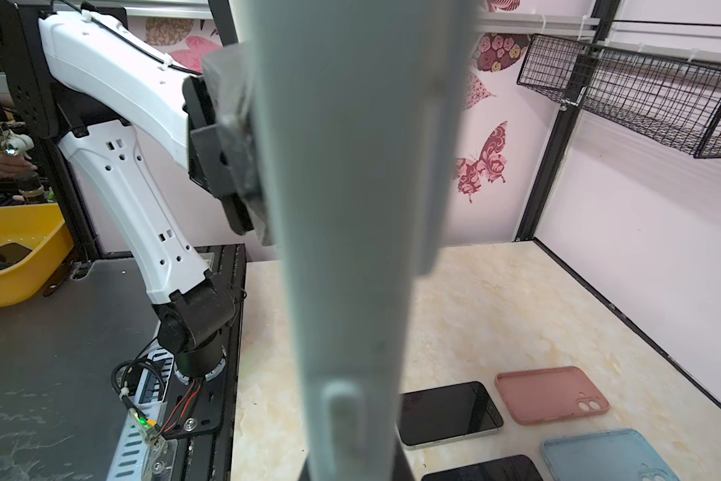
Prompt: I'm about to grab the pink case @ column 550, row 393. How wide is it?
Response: 0.08 meters.

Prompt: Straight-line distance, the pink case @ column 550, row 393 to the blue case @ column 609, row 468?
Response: 0.10 meters.

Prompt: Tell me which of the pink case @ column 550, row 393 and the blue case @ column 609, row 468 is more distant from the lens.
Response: The pink case.

